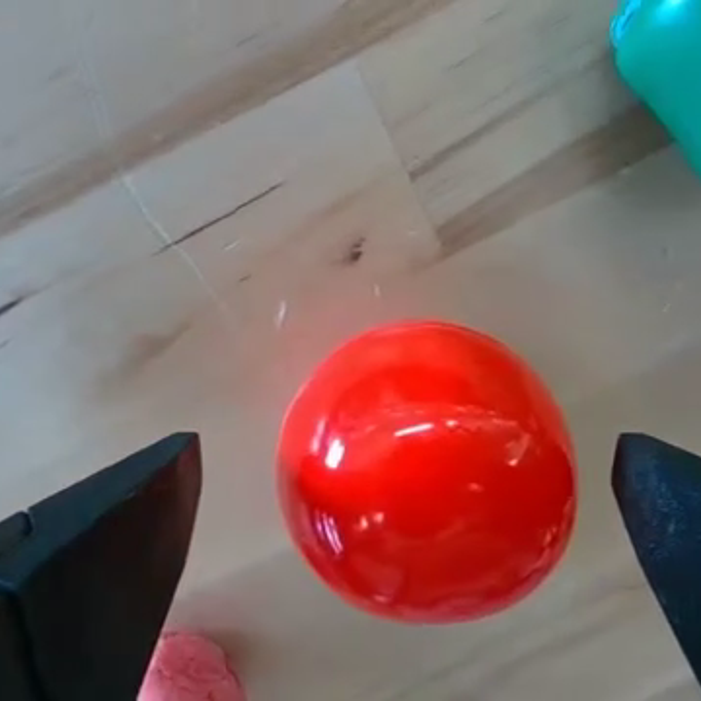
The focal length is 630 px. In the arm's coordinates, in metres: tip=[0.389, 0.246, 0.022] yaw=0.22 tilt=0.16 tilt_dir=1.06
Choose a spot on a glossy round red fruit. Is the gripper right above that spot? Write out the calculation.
Glossy round red fruit: at (429, 468)
Going straight down, the gripper lands at: (423, 466)
Offset right in the image: about -0.001 m
Offset up in the image: about 0.003 m
Image right, in the arm's axes = (cos(yaw), sin(yaw)) = (cos(0.22), sin(0.22)) = (0.976, 0.218)
Image up, in the arm's axes = (-sin(yaw), cos(yaw)) = (-0.218, 0.976)
Move = offset right * image right + offset up * image up = -0.001 * (0.976, 0.218) + 0.003 * (-0.218, 0.976) = (-0.002, 0.003) m
Goal = tip + move = (0.389, 0.246) + (-0.002, 0.003) = (0.387, 0.249) m
Length of the move = sqrt((-0.002)^2 + 0.003^2) = 0.004 m
Lined up (within 0.02 m)? 0.004 < 0.02, so yes
